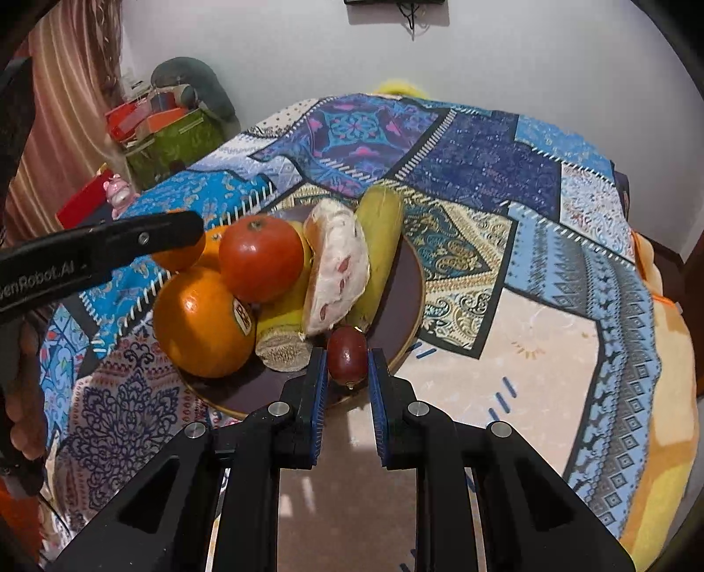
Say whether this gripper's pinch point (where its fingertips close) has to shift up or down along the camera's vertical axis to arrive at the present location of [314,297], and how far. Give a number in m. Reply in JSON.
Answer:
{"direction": "up", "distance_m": 0.034}

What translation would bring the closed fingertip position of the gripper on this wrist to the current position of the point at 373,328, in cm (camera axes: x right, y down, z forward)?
(1.7, -1.4, 3.6)

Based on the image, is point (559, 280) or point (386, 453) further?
point (559, 280)

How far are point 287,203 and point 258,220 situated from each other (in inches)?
6.42

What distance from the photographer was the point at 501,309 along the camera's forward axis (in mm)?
172

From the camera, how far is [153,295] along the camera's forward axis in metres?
0.202

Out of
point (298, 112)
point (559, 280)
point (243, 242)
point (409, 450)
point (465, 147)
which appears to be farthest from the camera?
point (298, 112)

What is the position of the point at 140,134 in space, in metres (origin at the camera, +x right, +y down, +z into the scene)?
(-1.013, -0.782, 0.898)

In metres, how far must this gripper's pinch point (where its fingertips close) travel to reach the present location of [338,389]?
0.015

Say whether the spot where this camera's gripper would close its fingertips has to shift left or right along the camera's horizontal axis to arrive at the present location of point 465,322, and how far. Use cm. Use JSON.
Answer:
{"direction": "right", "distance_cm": 7.9}

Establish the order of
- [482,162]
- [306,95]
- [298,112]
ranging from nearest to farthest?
[482,162], [298,112], [306,95]

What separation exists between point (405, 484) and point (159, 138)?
1461 mm

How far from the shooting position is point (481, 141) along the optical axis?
32.6 cm

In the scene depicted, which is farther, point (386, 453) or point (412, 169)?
point (412, 169)

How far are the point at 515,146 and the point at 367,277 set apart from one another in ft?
1.180

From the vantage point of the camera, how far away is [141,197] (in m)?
0.299

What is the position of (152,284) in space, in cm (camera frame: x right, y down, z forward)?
(-17.1, -0.6, 20.1)

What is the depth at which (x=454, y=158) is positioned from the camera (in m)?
0.317

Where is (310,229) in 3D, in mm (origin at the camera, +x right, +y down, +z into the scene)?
(-20, -37, 157)

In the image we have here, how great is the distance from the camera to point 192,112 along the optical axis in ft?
3.404

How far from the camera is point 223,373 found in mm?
137

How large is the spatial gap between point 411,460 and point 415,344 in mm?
104

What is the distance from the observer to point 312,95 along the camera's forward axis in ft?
3.406

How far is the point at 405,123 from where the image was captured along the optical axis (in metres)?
0.367

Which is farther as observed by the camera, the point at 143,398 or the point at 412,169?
the point at 412,169

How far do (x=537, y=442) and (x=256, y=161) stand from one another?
1.352ft

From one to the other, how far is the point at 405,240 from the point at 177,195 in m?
0.277
